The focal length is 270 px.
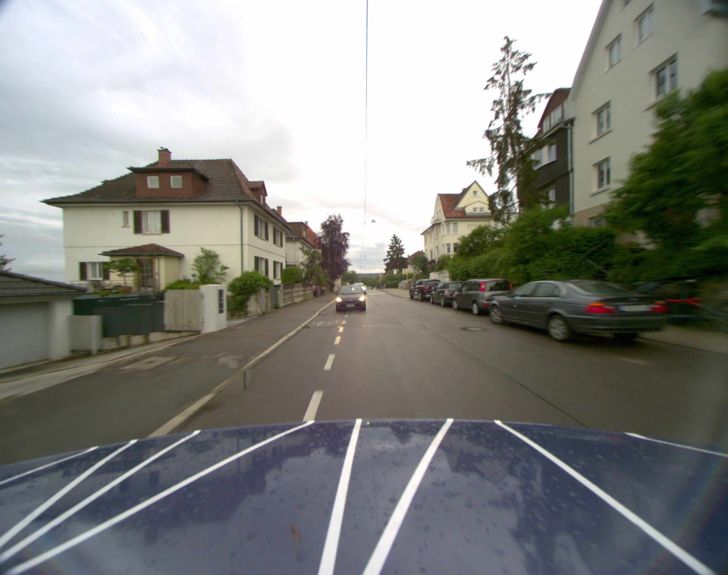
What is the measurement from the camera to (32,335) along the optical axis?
28.2 ft

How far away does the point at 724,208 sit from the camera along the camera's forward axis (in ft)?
22.4

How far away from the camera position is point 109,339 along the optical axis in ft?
30.8

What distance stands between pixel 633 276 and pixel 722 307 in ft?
13.8

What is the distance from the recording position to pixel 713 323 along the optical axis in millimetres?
6189

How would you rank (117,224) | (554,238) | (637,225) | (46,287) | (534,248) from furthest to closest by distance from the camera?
(117,224) → (534,248) → (554,238) → (46,287) → (637,225)

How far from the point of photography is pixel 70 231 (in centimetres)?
1809

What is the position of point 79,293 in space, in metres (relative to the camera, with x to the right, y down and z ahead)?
(-10.04, 0.21, 9.36)

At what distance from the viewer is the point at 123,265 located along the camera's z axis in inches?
578

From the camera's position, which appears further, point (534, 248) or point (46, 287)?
point (534, 248)

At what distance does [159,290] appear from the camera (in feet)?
55.1

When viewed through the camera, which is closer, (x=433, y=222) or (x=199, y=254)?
(x=199, y=254)

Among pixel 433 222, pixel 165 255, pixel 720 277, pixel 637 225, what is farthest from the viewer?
pixel 433 222

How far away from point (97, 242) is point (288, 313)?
15.6m

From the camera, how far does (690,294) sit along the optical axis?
6958 mm

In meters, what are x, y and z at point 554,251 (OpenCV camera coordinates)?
(8.76, -1.64, 12.53)

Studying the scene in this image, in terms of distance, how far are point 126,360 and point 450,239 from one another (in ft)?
136

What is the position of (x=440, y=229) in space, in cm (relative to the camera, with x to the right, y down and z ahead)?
(1246, -950, 4436)

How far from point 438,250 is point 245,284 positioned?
123 feet

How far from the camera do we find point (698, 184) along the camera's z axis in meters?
6.98

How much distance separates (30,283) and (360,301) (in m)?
12.7

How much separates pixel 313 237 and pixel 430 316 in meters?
46.0

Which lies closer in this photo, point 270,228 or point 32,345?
point 32,345
